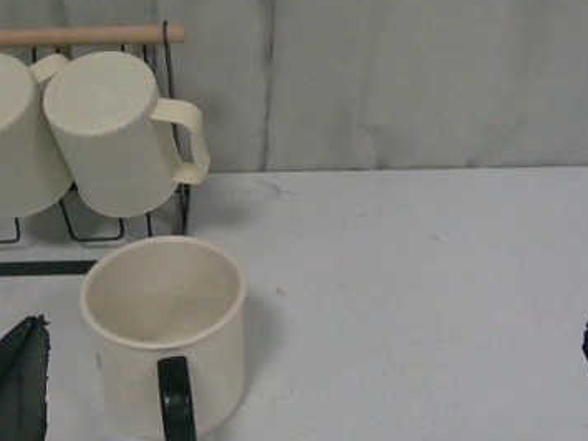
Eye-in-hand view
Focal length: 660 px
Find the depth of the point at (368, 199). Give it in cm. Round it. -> 62
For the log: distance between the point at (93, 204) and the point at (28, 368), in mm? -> 397
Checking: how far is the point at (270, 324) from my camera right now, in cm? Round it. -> 48
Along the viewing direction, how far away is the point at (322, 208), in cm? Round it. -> 60
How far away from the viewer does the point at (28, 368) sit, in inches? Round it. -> 4
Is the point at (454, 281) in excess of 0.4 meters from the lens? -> Yes
